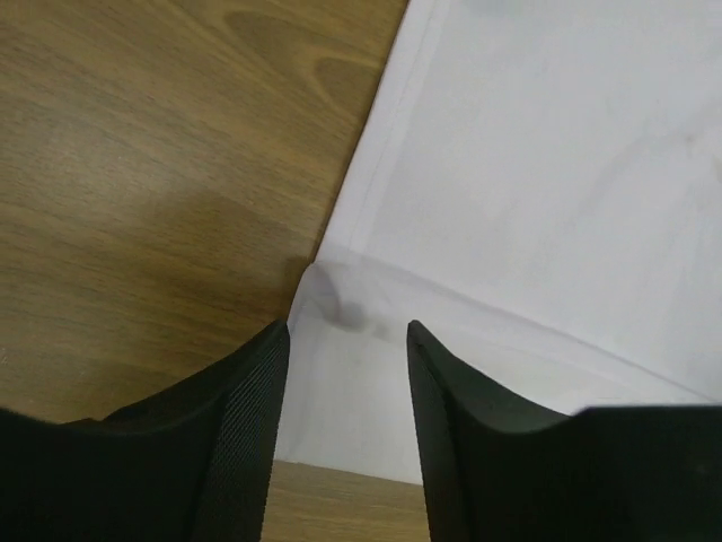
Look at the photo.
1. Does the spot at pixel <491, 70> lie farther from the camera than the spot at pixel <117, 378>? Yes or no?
Yes.
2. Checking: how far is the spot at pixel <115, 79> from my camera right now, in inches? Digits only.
5.8
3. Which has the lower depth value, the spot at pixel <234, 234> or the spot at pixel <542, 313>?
spot at pixel <234, 234>
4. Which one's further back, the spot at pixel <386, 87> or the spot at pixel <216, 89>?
spot at pixel <386, 87>
